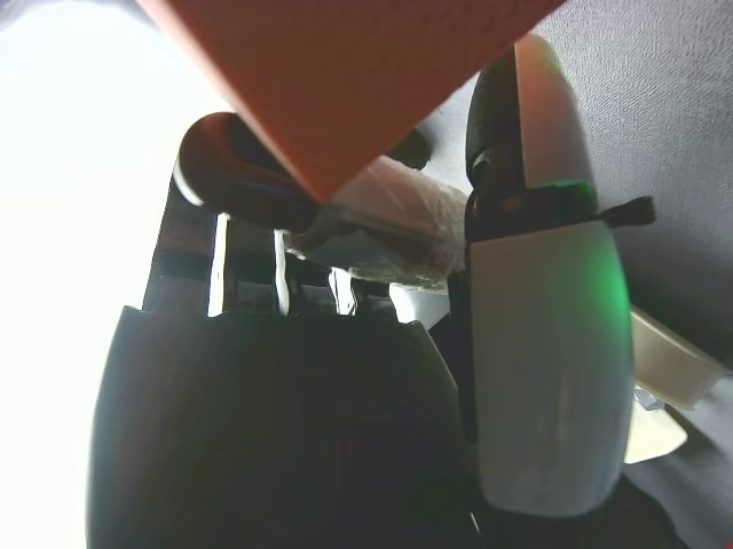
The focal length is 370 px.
the surface at (422,150) camera range: 0.26 m
